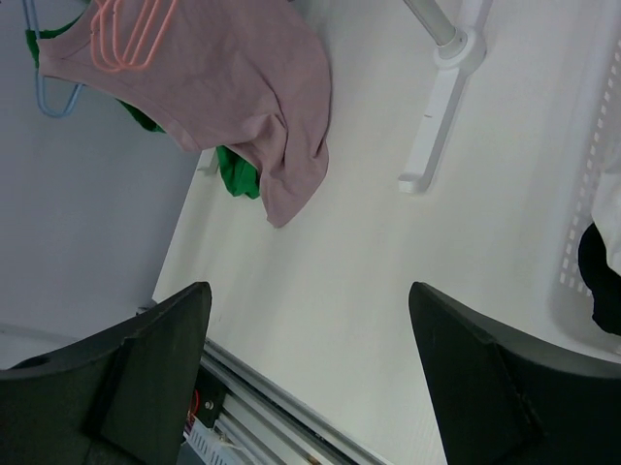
**what depth is point (232,442) at
Measure in m. Roughly is fine. Reply in plain English.**
It's roughly 0.56 meters from the lens.

**what depth is point (114,217) at
Measure in m. Roughly is fine. Reply in plain English.**
It's roughly 0.82 meters from the lens.

**what depth is point (289,197) at
Measure in m. Roughly is fine. Reply in plain English.**
It's roughly 0.61 meters from the lens.

**what depth is point (385,446) at
Measure in m. Roughly is fine. Reply in plain English.**
It's roughly 0.40 meters from the lens.

**what depth is point (113,83) at
Measure in m. Roughly is fine. Reply in plain English.**
It's roughly 0.52 meters from the lens.

